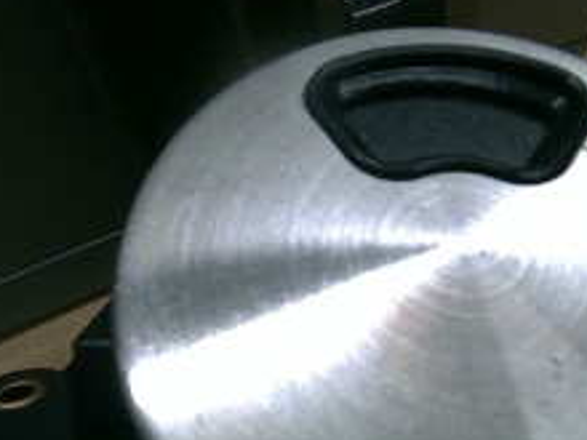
Please estimate how far the round metal lid located at 468,324 lies from pixel 425,353. Measure in centimeters. Number only.
0.6
What distance is the round metal lid located at 468,324 from the camera at in centimeters? Number only.
6.4
distance from camera to pixel 412,225 in centimeters? Number only.
7.1
Let me know the depth of pixel 425,353. Measure in centimeters. Number only.
6.3
What's the 3D distance pixel 564,262 to pixel 412,225 in centimeters? Number only.
1.9
Now find how far pixel 572,246 is from pixel 436,313. Measure in centimeters. Number only.
2.0
Estimate the distance from the camera to pixel 564,262. Measure in centimeters. Number only.
6.8
